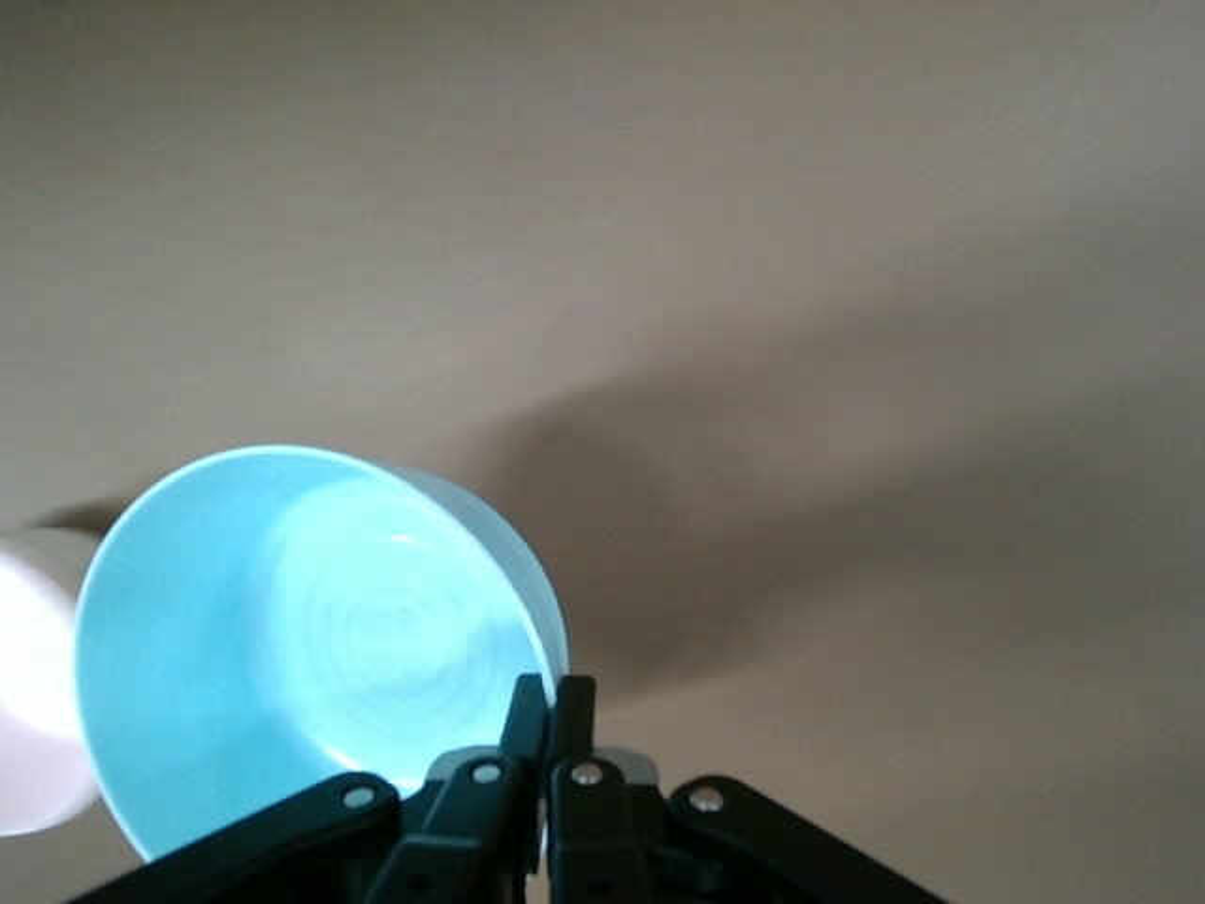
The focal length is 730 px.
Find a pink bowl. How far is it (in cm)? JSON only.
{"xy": [29, 684], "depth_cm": 26.4}
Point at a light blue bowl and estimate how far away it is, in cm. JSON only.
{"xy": [300, 641], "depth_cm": 19.2}
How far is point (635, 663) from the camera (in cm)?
28.5
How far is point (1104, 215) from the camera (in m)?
0.24
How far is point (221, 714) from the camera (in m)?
0.18
